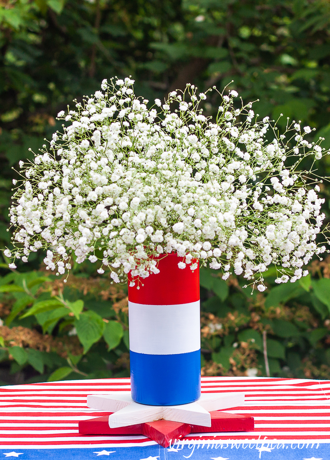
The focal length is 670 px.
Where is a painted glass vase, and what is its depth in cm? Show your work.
Position in the image: (165, 335)
Endpoints: (162, 404), (169, 254)
Size in the image = sqrt((169 - 162)**2 + (404 - 254)**2) = 150 px
True size ~ 19.8 cm
Distance = focal length * true size / size in the image = 670 * 19.8 / 150 = 88.4 cm
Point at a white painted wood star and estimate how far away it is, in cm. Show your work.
Position in the image: (159, 412)
Endpoints: (88, 406), (243, 404)
Size in the image = sqrt((243 - 88)**2 + (406 - 404)**2) = 155 px
True size ~ 20.5 cm
Distance = focal length * true size / size in the image = 670 * 20.5 / 155 = 88.6 cm
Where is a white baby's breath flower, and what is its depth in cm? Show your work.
Position in the image: (169, 190)
Endpoints: (22, 183), (321, 199)
Size in the image = sqrt((321 - 22)**2 + (199 - 183)**2) = 299 px
True size ~ 38.5 cm
Distance = focal length * true size / size in the image = 670 * 38.5 / 299 = 86.3 cm
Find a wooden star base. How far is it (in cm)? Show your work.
Position in the image: (168, 427)
Endpoints: (80, 429), (253, 424)
Size in the image = sqrt((253 - 80)**2 + (429 - 424)**2) = 173 px
True size ~ 23.2 cm
Distance = focal length * true size / size in the image = 670 * 23.2 / 173 = 89.8 cm
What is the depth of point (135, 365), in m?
0.900
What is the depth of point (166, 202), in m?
0.831
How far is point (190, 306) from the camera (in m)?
0.894
